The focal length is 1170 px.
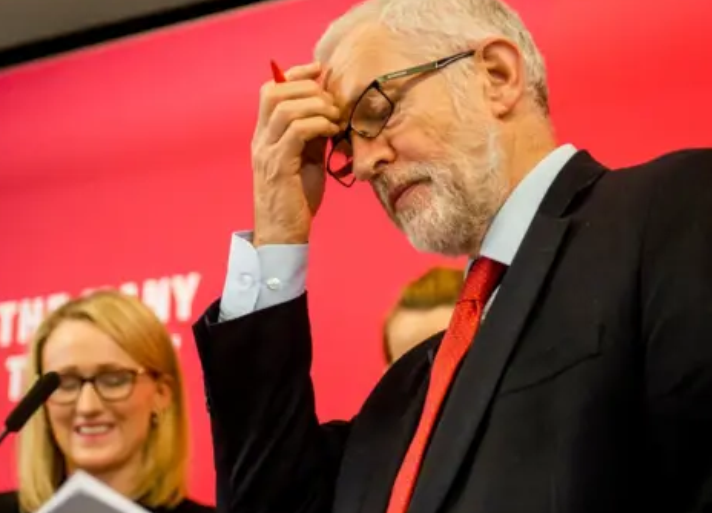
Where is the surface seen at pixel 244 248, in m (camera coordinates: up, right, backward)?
(0.01, -0.13, -1.36)

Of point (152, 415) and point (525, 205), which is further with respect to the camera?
point (152, 415)

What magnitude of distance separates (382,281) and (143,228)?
69 centimetres

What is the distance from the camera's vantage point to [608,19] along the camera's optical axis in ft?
7.97

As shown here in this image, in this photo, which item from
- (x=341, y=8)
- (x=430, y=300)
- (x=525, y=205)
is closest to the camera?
(x=525, y=205)

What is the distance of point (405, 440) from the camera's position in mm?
1224

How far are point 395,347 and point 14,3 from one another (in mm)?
1544

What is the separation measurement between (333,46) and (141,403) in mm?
1011

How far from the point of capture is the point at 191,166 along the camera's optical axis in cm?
283

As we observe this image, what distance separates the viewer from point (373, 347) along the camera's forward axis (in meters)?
2.44

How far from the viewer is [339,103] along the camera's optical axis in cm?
140

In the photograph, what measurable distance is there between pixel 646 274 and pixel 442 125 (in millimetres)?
365

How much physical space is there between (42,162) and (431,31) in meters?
1.90

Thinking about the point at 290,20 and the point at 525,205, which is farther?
the point at 290,20

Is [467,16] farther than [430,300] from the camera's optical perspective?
No

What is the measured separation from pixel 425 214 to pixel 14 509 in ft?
4.29

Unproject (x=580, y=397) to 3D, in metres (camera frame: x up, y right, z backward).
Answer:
(-0.12, 0.19, -1.02)

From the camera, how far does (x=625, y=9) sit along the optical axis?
7.99 ft

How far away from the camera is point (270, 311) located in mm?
1315

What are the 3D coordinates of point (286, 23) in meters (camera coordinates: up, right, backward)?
(0.55, -0.17, -2.80)

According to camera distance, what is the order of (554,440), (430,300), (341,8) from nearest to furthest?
(554,440) < (430,300) < (341,8)

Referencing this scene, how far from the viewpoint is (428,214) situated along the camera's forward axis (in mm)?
1313

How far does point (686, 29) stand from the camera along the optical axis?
2.35 m
